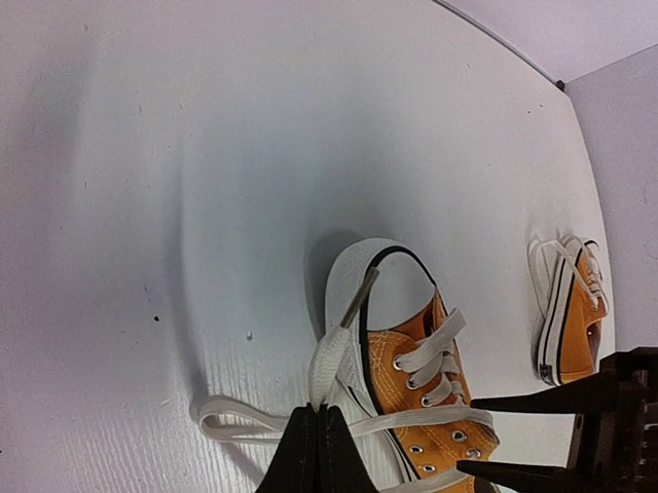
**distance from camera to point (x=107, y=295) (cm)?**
15.5 cm

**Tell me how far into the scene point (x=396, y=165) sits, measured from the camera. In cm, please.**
27.1 cm

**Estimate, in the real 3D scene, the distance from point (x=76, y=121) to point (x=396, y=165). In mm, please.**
229 mm

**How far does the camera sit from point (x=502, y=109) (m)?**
0.397 m

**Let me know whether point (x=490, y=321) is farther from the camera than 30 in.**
no

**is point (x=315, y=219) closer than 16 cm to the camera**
no

